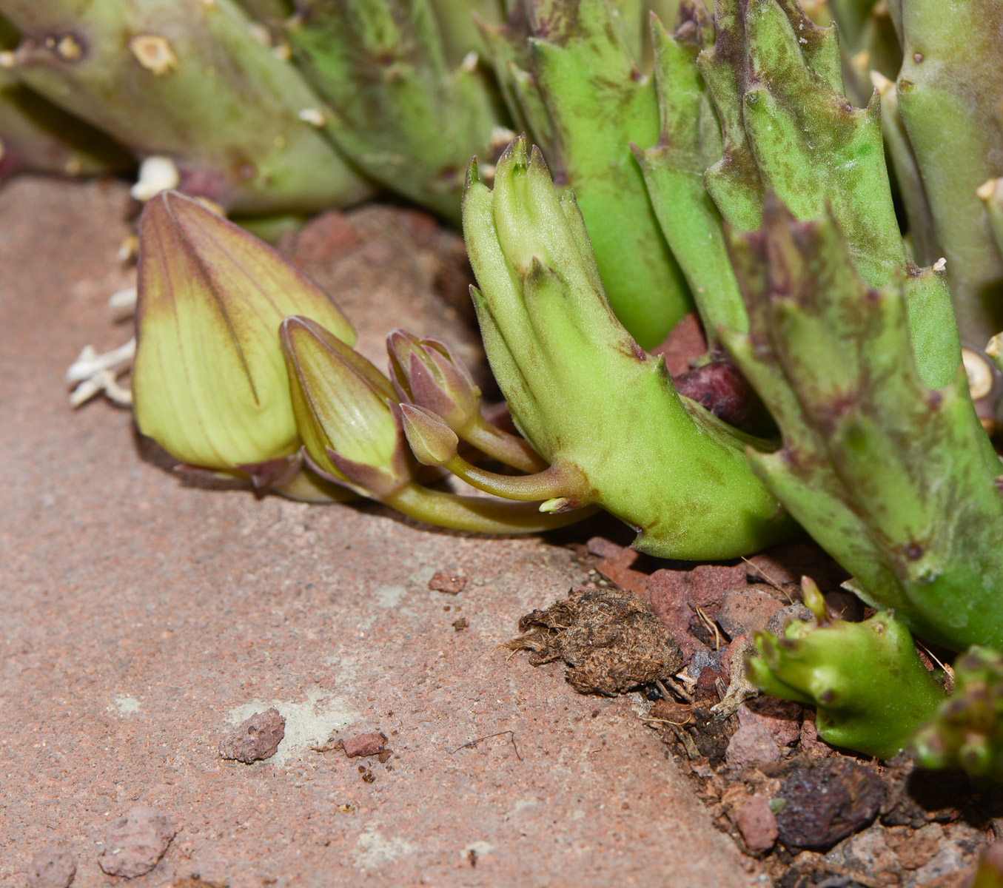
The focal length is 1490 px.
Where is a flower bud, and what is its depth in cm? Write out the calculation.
Position in the image: (217, 338)
Edges: (197, 201), (233, 468)
Apparent span = √((233 - 197)² + (468 - 201)²) = 269 px
Physical span ≈ 4.4 cm
Distance from the camera = focal length · physical span / apparent span = 1490 · 4.4 / 269 = 24.4 cm
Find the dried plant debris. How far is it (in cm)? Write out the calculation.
Position in the image: (601, 641)
Edges: (519, 625), (681, 658)
Apparent span = √((681 - 519)² + (658 - 625)²) = 165 px
Physical span ≈ 2.5 cm
Distance from the camera = focal length · physical span / apparent span = 1490 · 2.5 / 165 = 22.6 cm
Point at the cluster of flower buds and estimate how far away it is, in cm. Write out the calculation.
Position in the image: (296, 381)
Edges: (140, 285), (545, 528)
Apparent span = √((545 - 140)² + (528 - 285)²) = 472 px
Physical span ≈ 7.7 cm
Distance from the camera = focal length · physical span / apparent span = 1490 · 7.7 / 472 = 24.3 cm
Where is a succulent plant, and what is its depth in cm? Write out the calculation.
Position in the image: (599, 379)
Edges: (469, 175), (719, 556)
Apparent span = √((719 - 469)² + (556 - 175)²) = 456 px
Physical span ≈ 6.7 cm
Distance from the camera = focal length · physical span / apparent span = 1490 · 6.7 / 456 = 21.9 cm
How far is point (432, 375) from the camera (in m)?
0.225
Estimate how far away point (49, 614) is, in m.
0.248
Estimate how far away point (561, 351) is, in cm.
21.4
